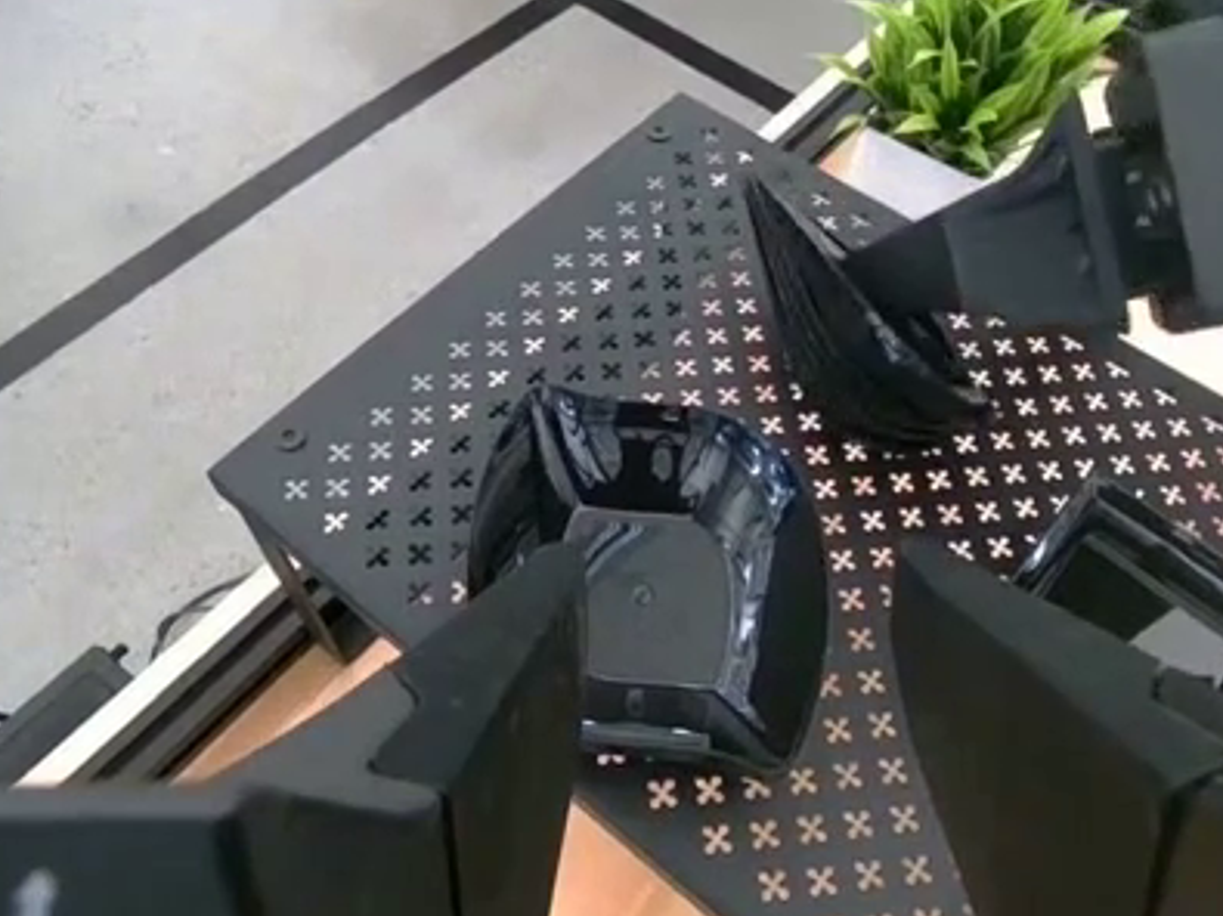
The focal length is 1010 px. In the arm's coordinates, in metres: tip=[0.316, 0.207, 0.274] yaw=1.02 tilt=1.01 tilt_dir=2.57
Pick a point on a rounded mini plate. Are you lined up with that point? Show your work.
Rounded mini plate: pixel (648, 552)
Spot straight below the gripper: (673, 902)
Offset right in the picture: about -0.007 m
Offset up in the picture: about 0.079 m
Picture right, in the arm's axes = (cos(yaw), sin(yaw)) = (cos(1.02), sin(1.02)) = (0.523, 0.852)
Picture up, in the arm's axes = (-sin(yaw), cos(yaw)) = (-0.852, 0.523)
Move = offset right * picture right + offset up * picture up = -0.007 * (0.523, 0.852) + 0.079 * (-0.852, 0.523) = (-0.071, 0.035) m
Goal = tip + move = (0.316, 0.207) + (-0.071, 0.035) = (0.245, 0.242) m
Distance to move = sqrt((-0.071)^2 + 0.035^2) = 0.079 m
Lined up (within 0.02 m)? 0.079 >= 0.02, so no
